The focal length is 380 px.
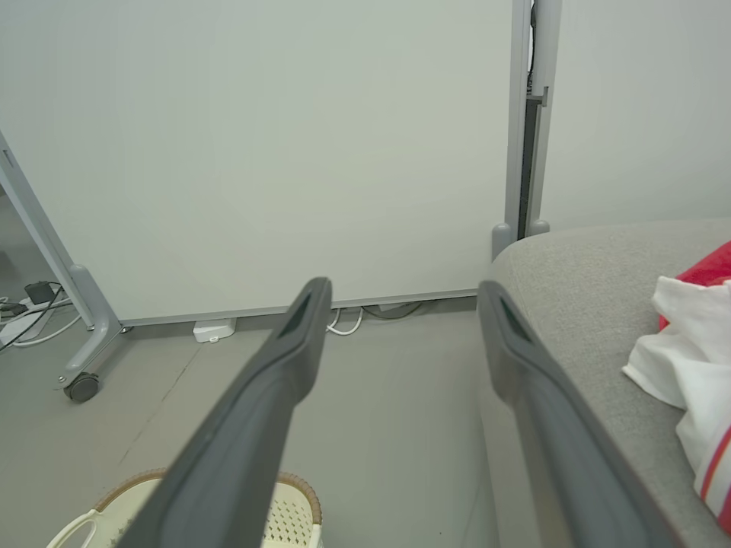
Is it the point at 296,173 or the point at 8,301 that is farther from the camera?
the point at 8,301

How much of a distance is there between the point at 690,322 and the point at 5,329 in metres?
1.577

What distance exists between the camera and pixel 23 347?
42.71 inches

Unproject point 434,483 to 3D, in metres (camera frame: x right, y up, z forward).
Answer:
(0.106, -0.327, 0.568)

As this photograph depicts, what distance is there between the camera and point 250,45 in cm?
62.5

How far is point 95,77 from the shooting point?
674 millimetres

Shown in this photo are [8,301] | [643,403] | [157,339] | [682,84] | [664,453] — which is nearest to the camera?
[664,453]

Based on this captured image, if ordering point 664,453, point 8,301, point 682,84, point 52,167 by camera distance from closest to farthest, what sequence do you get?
point 664,453, point 682,84, point 52,167, point 8,301

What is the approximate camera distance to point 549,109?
62.8cm

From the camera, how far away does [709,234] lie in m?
0.389

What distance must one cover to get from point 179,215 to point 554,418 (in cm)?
86.4

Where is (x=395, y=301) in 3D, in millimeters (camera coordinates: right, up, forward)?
(71, -66, 885)

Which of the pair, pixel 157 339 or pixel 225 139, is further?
pixel 157 339

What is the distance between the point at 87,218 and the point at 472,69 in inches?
32.45

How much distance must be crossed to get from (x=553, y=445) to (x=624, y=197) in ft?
2.725

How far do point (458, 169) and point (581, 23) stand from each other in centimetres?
30.7

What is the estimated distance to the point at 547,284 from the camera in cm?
38.5

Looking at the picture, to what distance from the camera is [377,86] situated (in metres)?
0.639

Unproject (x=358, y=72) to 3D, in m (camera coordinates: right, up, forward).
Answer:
(-0.013, 0.343, 0.631)

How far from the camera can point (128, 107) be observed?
69.7cm

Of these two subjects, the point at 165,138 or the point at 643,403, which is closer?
the point at 643,403

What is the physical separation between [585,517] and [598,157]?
30.80 inches

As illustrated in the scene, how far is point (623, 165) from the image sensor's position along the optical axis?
0.664 metres
